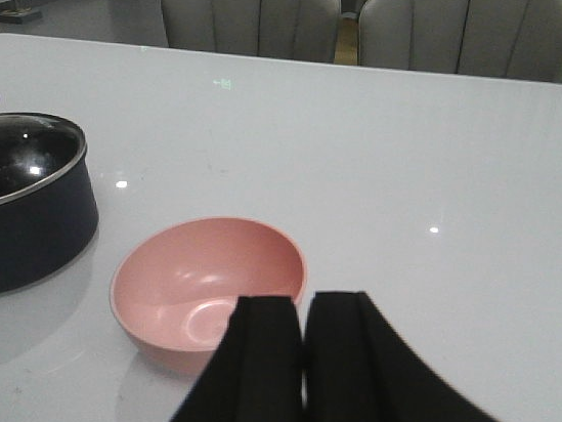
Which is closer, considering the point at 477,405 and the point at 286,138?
the point at 477,405

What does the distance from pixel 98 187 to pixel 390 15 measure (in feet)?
2.64

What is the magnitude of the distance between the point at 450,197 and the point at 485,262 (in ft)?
0.34

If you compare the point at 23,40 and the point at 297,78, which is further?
the point at 23,40

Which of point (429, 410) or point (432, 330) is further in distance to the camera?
point (432, 330)

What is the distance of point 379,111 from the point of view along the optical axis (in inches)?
27.79

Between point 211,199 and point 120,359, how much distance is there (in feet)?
0.68

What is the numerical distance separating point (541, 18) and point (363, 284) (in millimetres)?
868

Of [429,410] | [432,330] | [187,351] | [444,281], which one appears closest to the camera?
[429,410]

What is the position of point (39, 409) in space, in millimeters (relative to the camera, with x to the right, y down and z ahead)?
(-158, 129, 340)

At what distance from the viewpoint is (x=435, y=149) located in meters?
0.61

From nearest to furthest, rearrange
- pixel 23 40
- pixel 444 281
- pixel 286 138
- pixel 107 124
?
pixel 444 281 → pixel 286 138 → pixel 107 124 → pixel 23 40

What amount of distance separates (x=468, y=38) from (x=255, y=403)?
3.953ft

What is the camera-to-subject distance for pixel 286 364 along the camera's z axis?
3.42 inches

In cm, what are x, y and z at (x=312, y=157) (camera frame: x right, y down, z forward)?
(3.8, -6.5, 60.4)

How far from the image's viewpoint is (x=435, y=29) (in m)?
1.13

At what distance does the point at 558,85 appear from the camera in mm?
760

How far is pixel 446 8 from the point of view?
3.649 feet

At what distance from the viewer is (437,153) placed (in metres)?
0.60

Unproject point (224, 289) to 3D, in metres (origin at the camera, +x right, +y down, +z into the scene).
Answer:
(-0.044, 0.062, 0.401)

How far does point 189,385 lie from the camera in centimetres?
34.8

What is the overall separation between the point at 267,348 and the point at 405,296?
13.41 inches

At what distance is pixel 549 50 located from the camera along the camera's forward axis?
1005 mm
